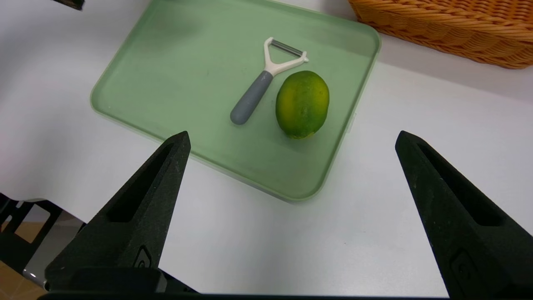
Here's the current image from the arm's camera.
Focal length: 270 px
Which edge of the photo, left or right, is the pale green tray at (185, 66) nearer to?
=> Left
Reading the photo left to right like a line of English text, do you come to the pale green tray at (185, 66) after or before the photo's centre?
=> Before
